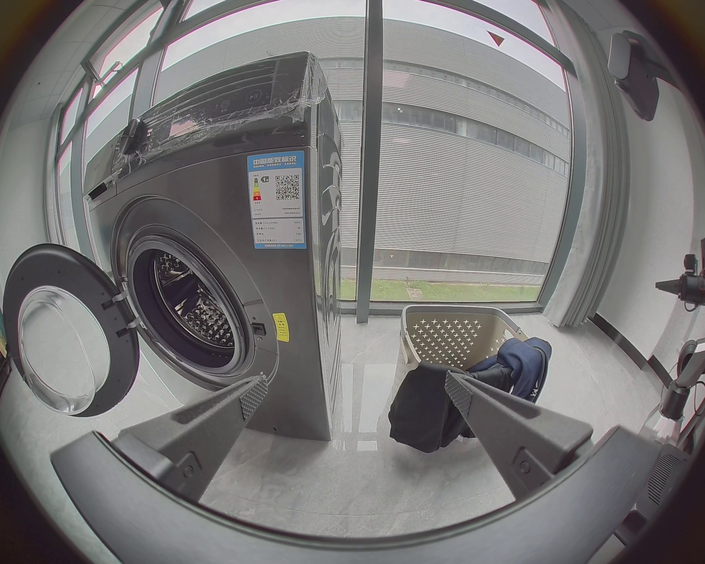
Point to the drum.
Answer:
(186, 308)

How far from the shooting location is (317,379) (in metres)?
0.322

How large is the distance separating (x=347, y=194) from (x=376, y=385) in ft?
2.757

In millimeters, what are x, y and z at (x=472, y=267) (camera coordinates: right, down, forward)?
(756, -91, 1075)

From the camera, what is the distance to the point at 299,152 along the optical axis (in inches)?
6.71

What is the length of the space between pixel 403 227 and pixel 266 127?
90.8 cm

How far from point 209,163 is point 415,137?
3.140ft

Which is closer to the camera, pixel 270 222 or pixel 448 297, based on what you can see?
pixel 270 222

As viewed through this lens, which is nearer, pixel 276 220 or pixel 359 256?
pixel 276 220

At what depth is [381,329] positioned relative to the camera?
1.001 meters

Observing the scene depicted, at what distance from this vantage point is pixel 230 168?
0.572ft

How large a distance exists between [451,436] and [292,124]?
70.7 centimetres

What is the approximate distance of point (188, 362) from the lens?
1.154 ft

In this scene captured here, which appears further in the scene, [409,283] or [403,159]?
[409,283]

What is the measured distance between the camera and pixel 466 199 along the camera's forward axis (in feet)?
2.936

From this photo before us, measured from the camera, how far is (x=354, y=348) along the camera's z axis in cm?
87.5

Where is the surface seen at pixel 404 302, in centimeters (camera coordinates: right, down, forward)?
(32.4, 12.9, 115.2)

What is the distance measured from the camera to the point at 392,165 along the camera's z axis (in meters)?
0.836
